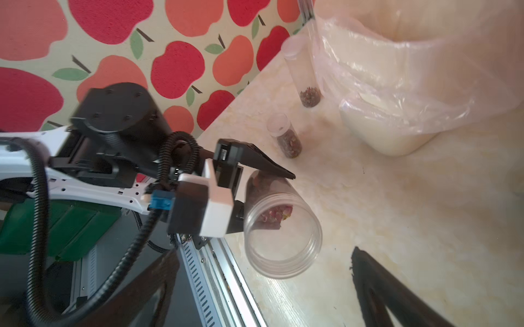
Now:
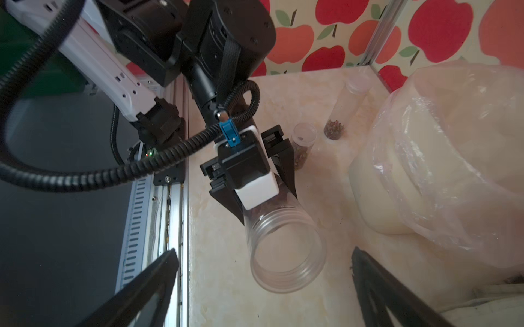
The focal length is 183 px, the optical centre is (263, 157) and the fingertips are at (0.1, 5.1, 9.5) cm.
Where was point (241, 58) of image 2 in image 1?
[137, 134]
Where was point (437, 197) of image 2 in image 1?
[397, 92]
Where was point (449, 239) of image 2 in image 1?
[440, 119]
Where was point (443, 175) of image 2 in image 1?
[390, 69]
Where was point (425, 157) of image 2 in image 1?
[366, 67]
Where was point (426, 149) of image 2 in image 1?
[362, 59]
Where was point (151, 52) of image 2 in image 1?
[101, 174]
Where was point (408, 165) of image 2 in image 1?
[355, 85]
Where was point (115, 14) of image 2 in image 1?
[64, 168]
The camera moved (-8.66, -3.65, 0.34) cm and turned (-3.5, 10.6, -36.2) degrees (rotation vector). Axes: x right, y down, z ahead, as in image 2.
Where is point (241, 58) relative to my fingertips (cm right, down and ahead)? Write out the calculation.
Match in image 1: (137, 134)
Lens distortion: small
Corrected for the turn = (137, 134) rotated by (3.5, -10.6, 36.2) degrees = (129, 25)
Shift in x = 129 - 241 = -112 px
Pixels from centre = 129 - 263 = -134 px
Depth = (focal length * move right - pixels from centre * move ahead) / shift = (183 * (-8.66) - (-134) * 0.34) / (-112) = (-1584.78 - (-45.56)) / (-112) = -1539.22 / (-112) = 13.7 cm
Right of the camera ~ -1.6 cm
Down from the camera ~ -6.9 cm
From the fingertips = (right, down, depth) - fingertips = (-1.6, -6.9, 13.7) - (0.1, 5.1, 9.5) = (-1.7, -12.0, 4.2) cm
If I closed now, would that point be between the fingertips? no
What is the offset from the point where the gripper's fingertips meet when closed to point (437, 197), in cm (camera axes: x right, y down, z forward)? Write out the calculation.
Match in image 1: (397, 92)
Lens distortion: small
Corrected for the turn = (397, 92) rotated by (3.5, -10.6, 36.2) degrees = (367, 161)
Shift in x = 367 - 437 = -70 px
Pixels from centre = 367 - 263 = 104 px
Depth = (focal length * move right - pixels from centre * move ahead) / shift = (183 * (-8.66) - 104 * 0.34) / (-70) = (-1584.78 - 35.36) / (-70) = -1620.14 / (-70) = 23.1 cm
Right of the camera ~ 22.0 cm
Down from the camera ~ 4.8 cm
From the fingertips = (right, down, depth) - fingertips = (22.0, 4.8, 23.1) - (0.1, 5.1, 9.5) = (21.9, -0.3, 13.6) cm
If I closed now, would that point be between the fingertips? no
